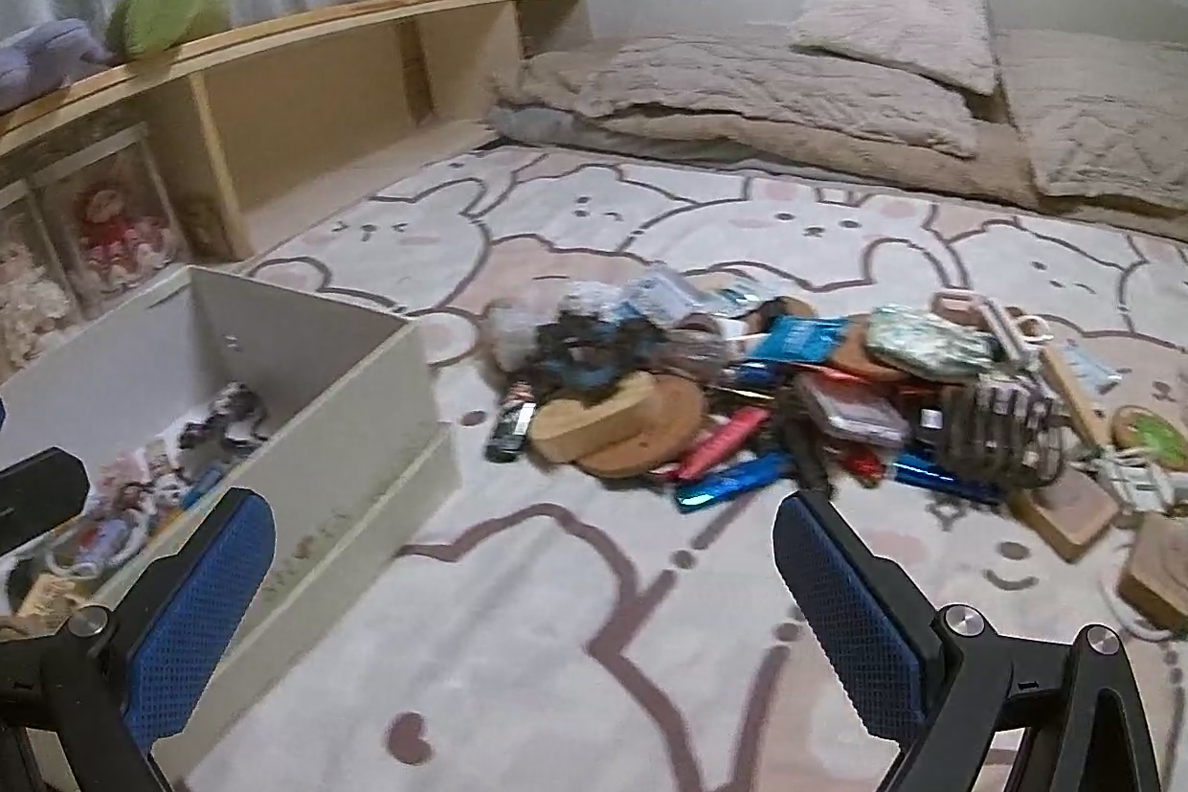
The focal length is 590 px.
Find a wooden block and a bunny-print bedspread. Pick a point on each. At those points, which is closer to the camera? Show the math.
Wooden block: at (567, 428), depth ~ 38.1 cm
Bunny-print bedspread: at (582, 701), depth ~ 23.6 cm
Depths: 23.6 < 38.1
Closer: bunny-print bedspread
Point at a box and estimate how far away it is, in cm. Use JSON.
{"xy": [354, 467], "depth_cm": 28.6}
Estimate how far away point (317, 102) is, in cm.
100.8
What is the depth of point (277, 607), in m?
0.243
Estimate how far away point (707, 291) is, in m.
0.559
